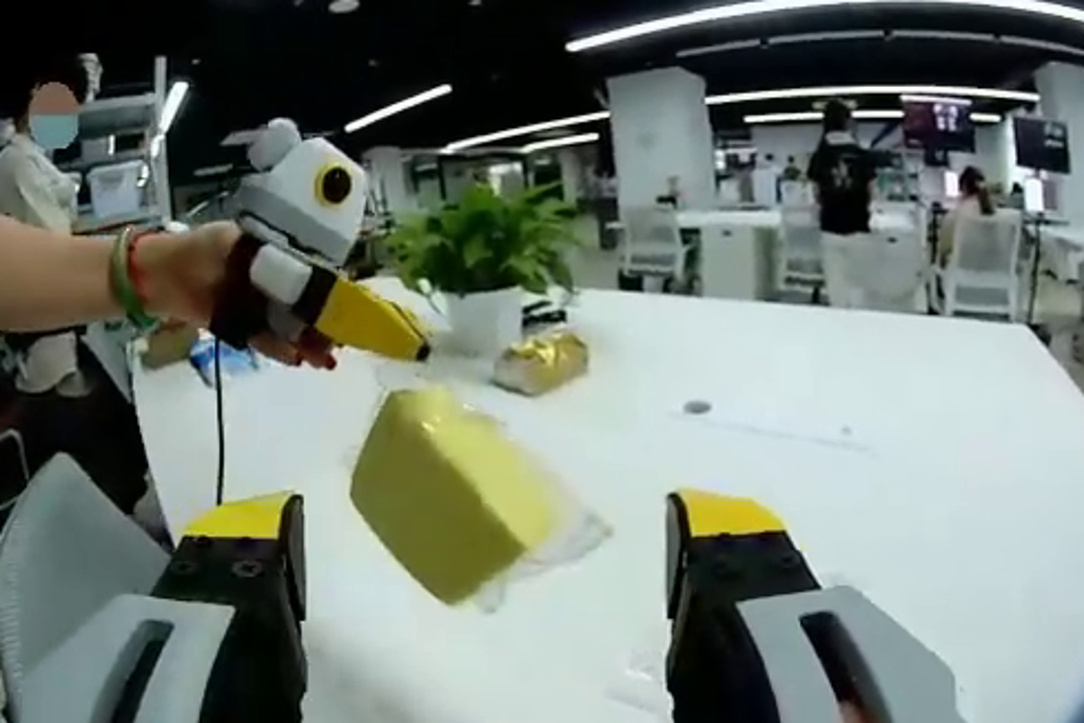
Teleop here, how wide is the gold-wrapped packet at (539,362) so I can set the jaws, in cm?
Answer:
roughly 8.9 cm
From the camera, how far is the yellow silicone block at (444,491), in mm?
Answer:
Roughly 168 mm from the viewpoint.
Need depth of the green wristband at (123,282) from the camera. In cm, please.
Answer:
Approximately 24.4 cm.
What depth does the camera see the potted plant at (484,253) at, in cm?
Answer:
It's roughly 80.0 cm from the lens.
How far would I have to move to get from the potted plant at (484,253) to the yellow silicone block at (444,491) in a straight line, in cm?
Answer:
Just about 64.9 cm.
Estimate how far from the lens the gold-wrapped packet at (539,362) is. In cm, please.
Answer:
Around 70.2 cm.
